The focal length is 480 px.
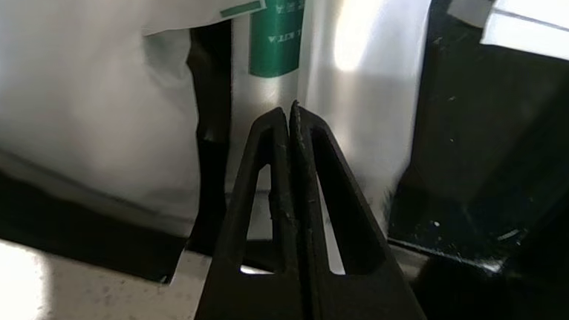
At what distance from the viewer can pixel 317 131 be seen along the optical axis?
0.121 metres

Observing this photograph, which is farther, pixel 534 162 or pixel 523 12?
pixel 534 162

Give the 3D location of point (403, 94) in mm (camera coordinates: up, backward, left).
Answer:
(19, -141, -34)

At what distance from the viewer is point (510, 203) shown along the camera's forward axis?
0.555 ft

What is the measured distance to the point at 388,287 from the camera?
8.3 cm

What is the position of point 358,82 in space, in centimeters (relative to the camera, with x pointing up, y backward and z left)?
(2.2, -13.5, -2.0)

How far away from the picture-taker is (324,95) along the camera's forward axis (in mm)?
138

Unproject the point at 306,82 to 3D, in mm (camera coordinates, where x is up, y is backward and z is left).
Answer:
(22, -134, -6)

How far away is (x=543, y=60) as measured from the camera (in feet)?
0.472

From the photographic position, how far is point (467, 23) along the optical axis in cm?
13.8

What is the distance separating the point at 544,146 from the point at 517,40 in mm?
49

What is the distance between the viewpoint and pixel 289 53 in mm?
128

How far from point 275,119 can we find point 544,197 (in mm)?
101

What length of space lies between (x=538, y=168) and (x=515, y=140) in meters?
0.014

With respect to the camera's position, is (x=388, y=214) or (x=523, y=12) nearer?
(x=523, y=12)

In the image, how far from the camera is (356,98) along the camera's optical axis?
13.9 cm

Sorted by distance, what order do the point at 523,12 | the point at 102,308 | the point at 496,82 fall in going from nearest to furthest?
the point at 523,12 → the point at 496,82 → the point at 102,308

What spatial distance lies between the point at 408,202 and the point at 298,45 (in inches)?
2.83

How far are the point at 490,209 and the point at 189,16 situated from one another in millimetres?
120

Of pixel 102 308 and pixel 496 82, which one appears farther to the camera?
pixel 102 308

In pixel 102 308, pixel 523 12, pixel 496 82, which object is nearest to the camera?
pixel 523 12

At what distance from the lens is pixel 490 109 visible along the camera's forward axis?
0.153 meters
